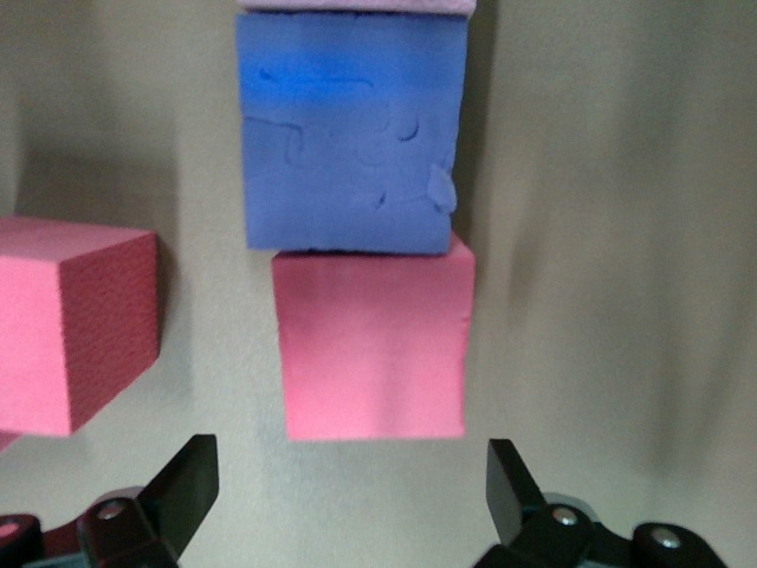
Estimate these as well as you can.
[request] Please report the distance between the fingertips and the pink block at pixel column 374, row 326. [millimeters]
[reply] 59
